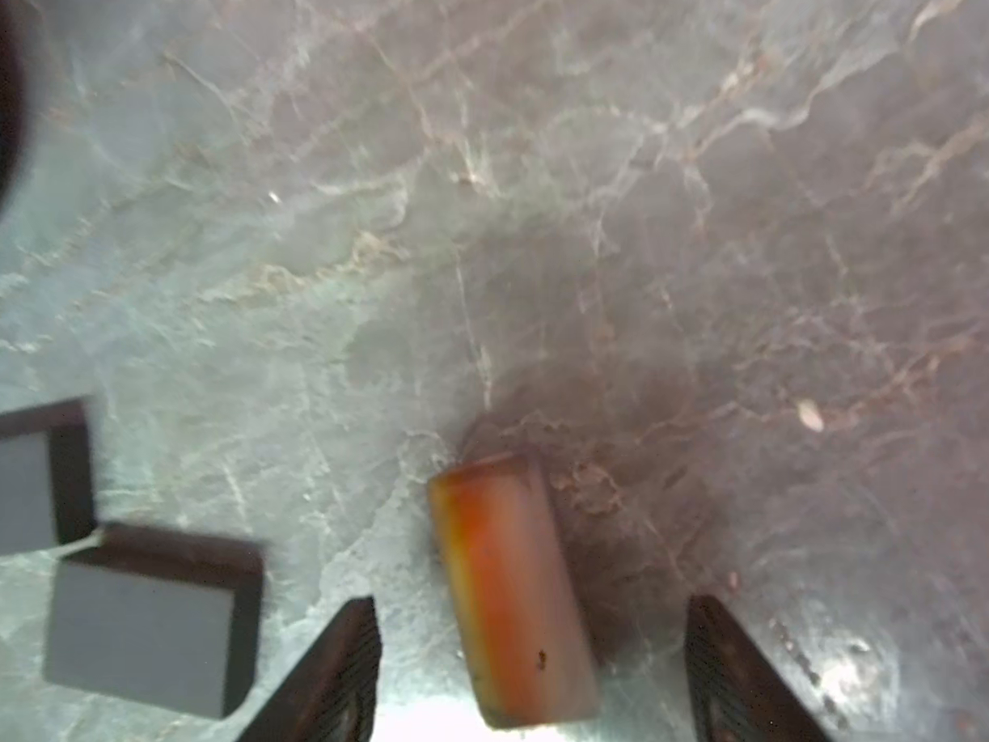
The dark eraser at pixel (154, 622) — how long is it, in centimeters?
The longest visible dimension of the dark eraser at pixel (154, 622) is 4.6 cm.
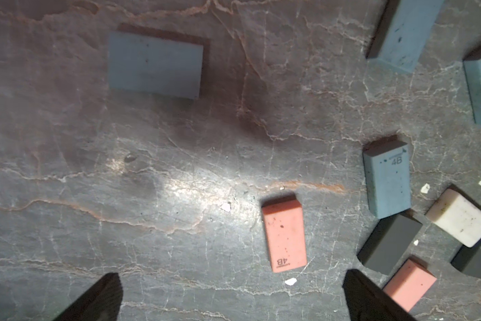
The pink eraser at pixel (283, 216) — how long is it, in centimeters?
The longest visible dimension of the pink eraser at pixel (283, 216) is 4.6 cm.
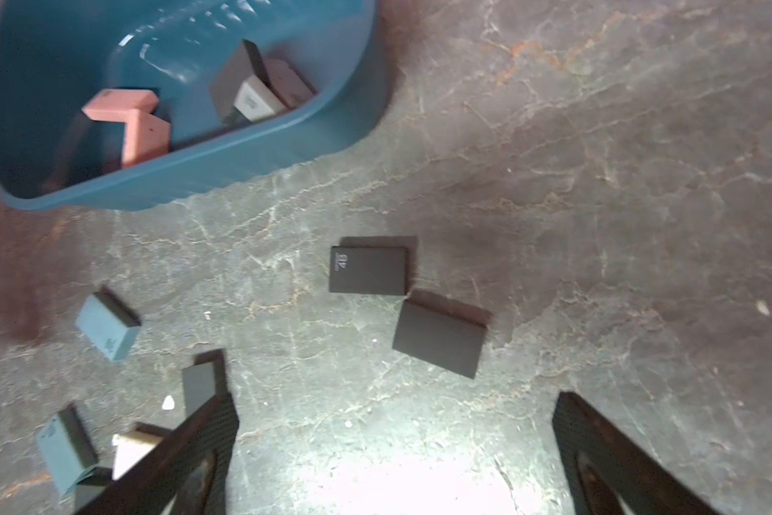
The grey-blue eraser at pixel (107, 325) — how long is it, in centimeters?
The longest visible dimension of the grey-blue eraser at pixel (107, 325) is 4.7 cm.
